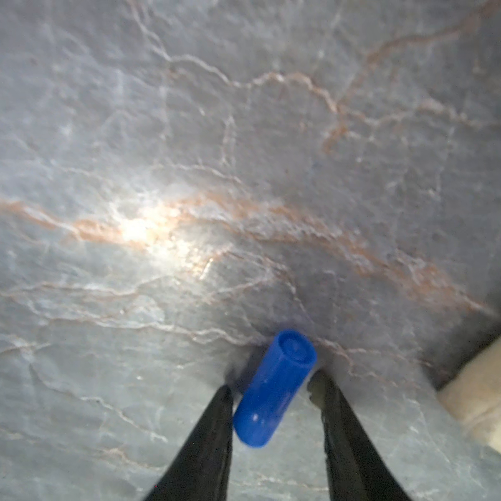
Image up/down needed from the tool axis for the blue cap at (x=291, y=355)	Up
camera-to-blue cap distance	7.9 centimetres
